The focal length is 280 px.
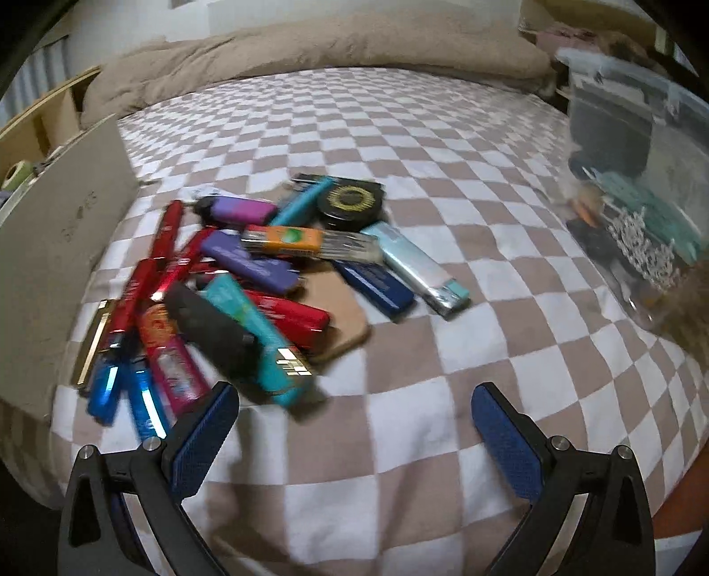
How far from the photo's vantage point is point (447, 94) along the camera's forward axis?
52.6 centimetres

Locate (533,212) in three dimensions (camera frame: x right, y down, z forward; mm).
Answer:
(180, -79, 228)

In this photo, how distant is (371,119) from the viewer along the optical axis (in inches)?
14.08

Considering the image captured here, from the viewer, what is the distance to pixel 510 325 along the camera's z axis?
0.470ft

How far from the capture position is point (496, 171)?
27.3cm

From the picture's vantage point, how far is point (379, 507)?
85mm

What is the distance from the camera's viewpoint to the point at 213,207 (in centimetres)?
18.6

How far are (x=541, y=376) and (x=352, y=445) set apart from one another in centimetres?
10.6

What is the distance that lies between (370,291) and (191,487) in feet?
0.415

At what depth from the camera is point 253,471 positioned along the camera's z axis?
0.308 feet

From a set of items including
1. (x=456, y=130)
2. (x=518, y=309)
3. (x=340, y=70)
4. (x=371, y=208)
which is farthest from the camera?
(x=340, y=70)

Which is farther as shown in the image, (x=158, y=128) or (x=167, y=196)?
(x=158, y=128)

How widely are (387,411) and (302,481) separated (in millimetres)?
49

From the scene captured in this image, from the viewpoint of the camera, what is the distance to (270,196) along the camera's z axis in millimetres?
221

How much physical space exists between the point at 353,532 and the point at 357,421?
0.168 ft

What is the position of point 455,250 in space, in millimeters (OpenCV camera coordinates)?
(72, -27, 186)

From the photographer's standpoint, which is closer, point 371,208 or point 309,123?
point 371,208

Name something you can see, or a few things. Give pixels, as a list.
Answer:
- blurred clear container (640, 208)
